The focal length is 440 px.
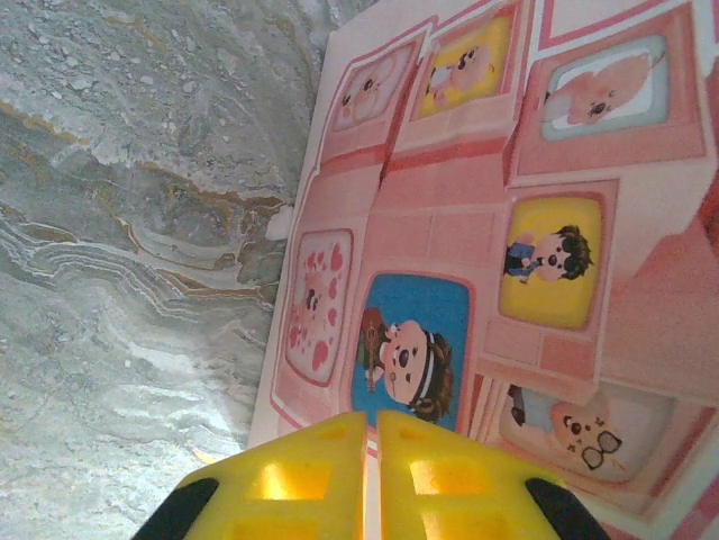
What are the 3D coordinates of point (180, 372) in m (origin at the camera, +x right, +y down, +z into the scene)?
(-0.080, 0.044, 0.189)

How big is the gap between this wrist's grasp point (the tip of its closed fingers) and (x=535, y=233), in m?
0.059

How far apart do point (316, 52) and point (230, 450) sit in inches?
7.61

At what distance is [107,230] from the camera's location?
0.552 feet

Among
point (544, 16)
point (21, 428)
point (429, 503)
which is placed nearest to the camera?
point (429, 503)

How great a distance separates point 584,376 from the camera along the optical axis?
0.285 feet

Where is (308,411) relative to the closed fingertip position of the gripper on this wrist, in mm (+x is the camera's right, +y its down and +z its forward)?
(-23, 20, 80)

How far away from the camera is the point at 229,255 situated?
19.7 centimetres

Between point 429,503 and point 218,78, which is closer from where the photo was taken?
point 429,503

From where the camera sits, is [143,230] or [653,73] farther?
[143,230]

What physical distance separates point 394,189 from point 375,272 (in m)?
0.029

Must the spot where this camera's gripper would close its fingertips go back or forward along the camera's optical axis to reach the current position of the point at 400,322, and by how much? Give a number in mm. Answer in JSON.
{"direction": "forward", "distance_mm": 41}

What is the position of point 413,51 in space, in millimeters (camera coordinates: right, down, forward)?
(17, -78, 156)

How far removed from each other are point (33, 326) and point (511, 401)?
165mm

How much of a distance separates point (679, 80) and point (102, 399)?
0.678ft

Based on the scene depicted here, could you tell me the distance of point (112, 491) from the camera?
0.178 metres

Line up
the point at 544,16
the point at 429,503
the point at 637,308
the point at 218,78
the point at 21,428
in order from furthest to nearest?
the point at 218,78 > the point at 21,428 > the point at 544,16 > the point at 637,308 > the point at 429,503

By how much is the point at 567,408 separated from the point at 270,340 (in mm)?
148

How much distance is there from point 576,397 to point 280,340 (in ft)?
0.459

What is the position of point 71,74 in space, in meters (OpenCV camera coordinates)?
(-0.106, -0.071, 0.157)

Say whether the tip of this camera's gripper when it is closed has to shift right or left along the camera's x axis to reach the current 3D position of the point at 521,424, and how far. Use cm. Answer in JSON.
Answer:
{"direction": "right", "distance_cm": 3.3}

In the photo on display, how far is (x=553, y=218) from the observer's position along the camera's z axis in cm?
9.9

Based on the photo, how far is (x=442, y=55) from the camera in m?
0.143

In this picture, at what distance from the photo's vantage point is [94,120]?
0.163 m

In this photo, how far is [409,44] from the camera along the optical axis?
0.159 m

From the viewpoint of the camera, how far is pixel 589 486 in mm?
83

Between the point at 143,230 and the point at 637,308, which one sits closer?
the point at 637,308
